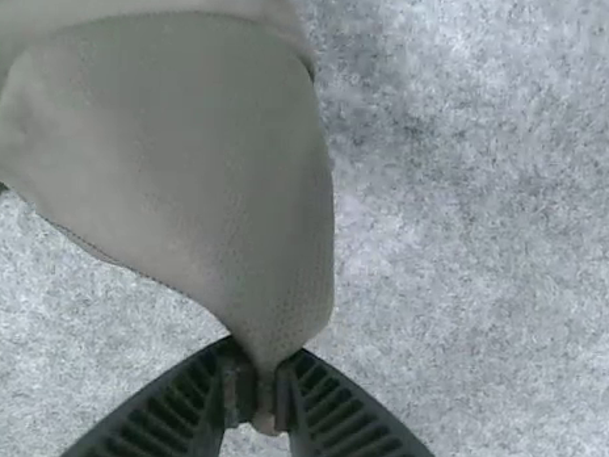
Is point (339, 187) less than 0.11 metres away from where the picture was taken?
No.
What's the spatial distance between point (282, 453) and point (449, 388) in m?
~0.078 metres.
Point (449, 388) — depth in m?
~0.255 metres.
What distance separates point (282, 453) from the camera in m?
~0.251 metres.
Please report the distance between the lens and point (85, 263). Report lengths in m.
~0.225 metres.
Point (319, 347) — depth in m?
~0.243 metres.
i need the depth for point (604, 8)
Report lengths in m.
~0.228 metres.
